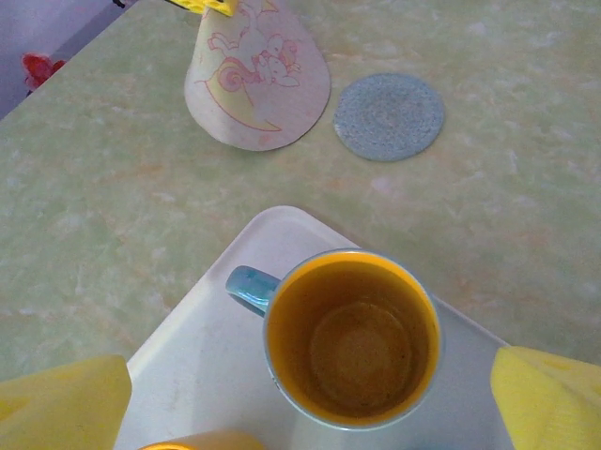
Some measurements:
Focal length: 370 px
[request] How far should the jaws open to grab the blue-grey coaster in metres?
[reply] 0.10
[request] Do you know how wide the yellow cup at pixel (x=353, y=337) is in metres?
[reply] 0.08
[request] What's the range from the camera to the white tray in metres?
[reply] 0.29
